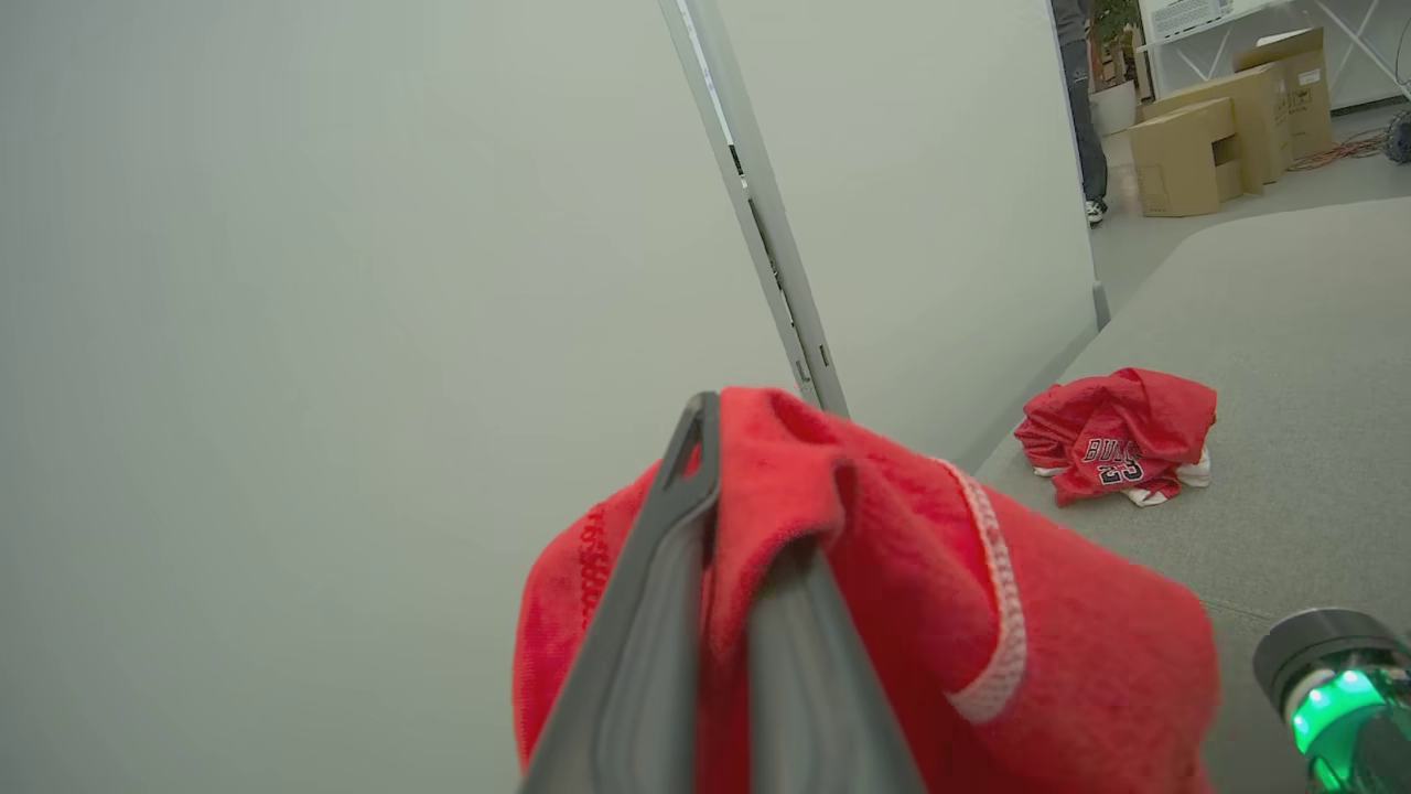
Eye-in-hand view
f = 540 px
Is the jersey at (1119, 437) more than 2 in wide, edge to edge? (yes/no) Yes
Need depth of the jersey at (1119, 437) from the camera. 52.0 cm
